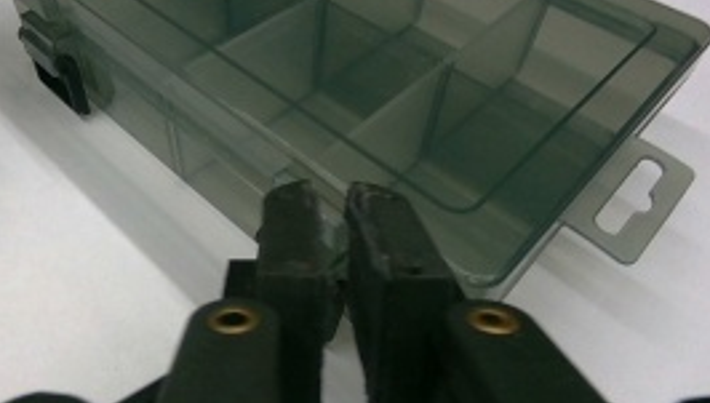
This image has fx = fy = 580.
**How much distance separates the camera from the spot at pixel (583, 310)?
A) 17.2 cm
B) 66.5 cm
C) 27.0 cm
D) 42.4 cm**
A

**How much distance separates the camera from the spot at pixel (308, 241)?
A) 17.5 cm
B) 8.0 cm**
B

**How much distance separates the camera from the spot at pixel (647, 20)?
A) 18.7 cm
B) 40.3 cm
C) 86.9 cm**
A

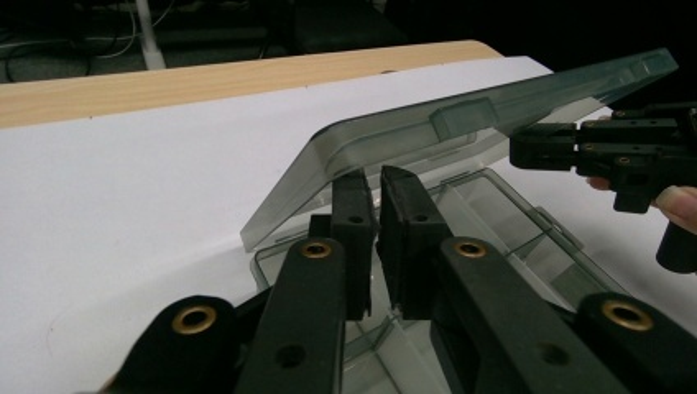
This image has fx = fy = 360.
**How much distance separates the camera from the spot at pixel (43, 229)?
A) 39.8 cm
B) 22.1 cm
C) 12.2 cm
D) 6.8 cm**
B

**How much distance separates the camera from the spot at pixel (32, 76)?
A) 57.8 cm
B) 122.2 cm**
B

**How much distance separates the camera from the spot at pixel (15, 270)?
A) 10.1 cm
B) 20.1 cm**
B

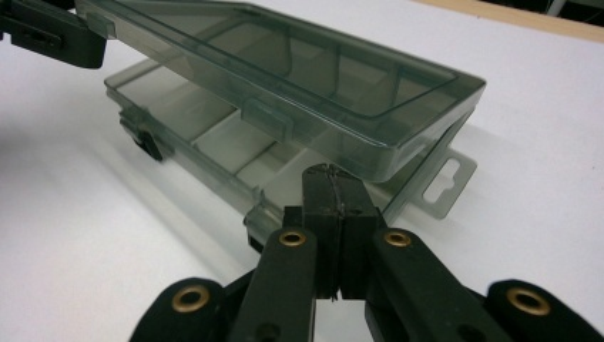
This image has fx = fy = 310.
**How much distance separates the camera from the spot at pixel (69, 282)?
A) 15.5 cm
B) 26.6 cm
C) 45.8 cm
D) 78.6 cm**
A

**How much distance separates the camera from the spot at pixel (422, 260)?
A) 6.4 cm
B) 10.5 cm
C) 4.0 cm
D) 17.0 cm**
A

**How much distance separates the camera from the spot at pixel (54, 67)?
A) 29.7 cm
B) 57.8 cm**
A

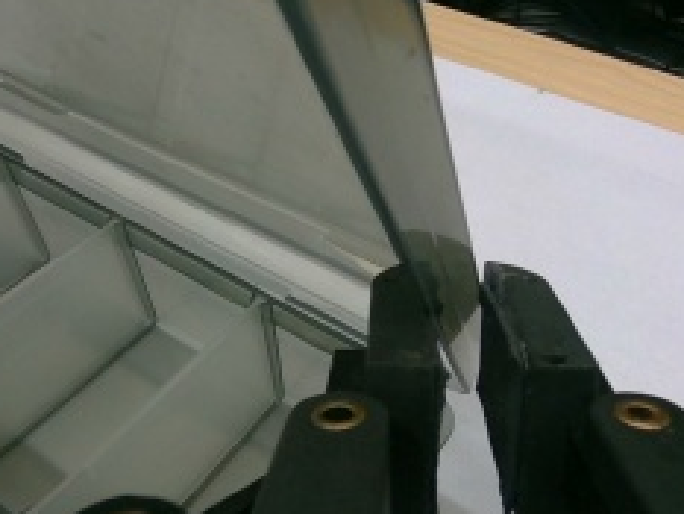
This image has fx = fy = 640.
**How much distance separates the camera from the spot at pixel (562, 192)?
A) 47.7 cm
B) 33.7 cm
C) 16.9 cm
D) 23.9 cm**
D

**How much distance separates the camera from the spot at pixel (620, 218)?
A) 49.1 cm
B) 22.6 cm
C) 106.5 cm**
B

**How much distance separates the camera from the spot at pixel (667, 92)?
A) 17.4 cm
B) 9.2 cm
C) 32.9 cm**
C

